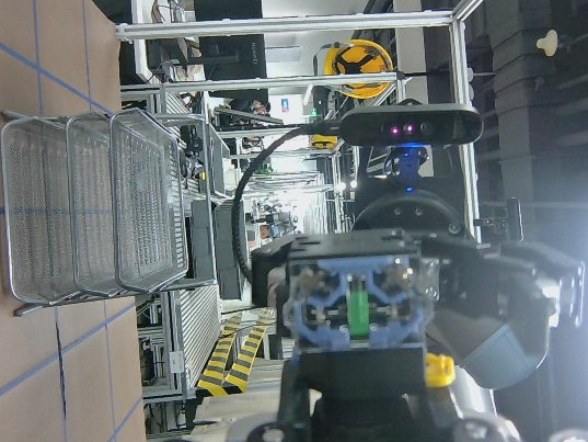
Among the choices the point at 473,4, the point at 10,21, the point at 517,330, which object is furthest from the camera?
the point at 473,4

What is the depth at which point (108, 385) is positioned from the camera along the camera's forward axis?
1.107 m

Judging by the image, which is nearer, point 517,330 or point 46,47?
point 517,330

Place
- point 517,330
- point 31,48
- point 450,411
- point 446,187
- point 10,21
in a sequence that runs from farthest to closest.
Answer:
1. point 31,48
2. point 10,21
3. point 446,187
4. point 517,330
5. point 450,411

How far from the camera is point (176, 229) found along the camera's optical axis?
1087 mm

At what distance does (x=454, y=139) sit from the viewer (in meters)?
0.270

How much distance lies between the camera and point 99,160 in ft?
2.667

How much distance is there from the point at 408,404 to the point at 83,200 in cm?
77.6

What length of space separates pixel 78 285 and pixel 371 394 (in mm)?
724

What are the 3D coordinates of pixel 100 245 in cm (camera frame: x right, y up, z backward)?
(-30.1, -3.7, -80.8)

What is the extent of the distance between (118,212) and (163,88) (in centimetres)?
120.6

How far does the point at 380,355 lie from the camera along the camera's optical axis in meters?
0.128

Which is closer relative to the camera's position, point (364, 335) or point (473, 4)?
point (364, 335)

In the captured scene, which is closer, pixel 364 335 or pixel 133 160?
pixel 364 335

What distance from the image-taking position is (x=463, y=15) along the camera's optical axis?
1.271m

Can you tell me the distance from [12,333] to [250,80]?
4.400 feet

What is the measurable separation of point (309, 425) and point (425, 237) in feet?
0.464

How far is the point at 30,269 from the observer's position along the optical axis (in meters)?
0.746

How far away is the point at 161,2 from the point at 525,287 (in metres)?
2.519

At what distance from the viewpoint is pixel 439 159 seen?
11.05 inches

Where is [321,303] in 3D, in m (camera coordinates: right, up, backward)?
(0.007, -0.022, -0.134)

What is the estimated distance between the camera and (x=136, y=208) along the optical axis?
83.5 centimetres

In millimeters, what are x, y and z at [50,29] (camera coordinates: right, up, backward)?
(-436, 344, -922)
